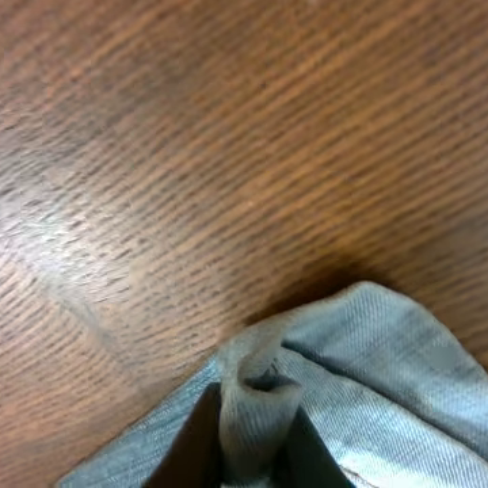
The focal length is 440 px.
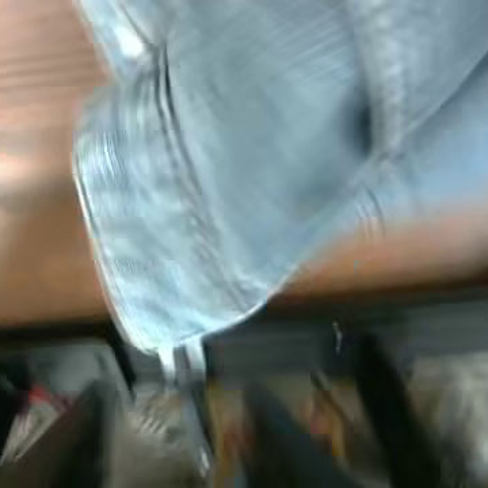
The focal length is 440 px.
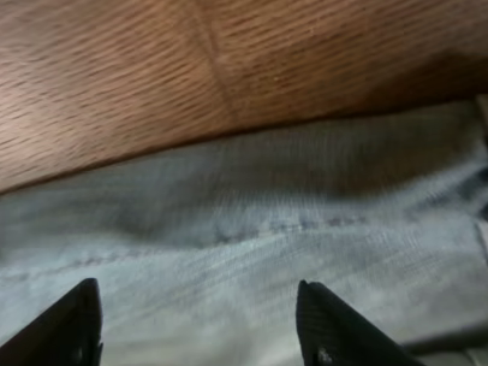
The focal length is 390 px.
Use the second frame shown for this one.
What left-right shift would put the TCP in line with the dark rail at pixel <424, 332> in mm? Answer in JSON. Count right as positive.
{"right_mm": 144}
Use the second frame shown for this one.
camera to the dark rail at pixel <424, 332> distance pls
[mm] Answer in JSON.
{"result_mm": 257}
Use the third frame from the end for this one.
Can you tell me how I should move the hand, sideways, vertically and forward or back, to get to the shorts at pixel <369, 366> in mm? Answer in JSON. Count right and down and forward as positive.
{"right_mm": 25, "down_mm": -8, "forward_mm": 3}
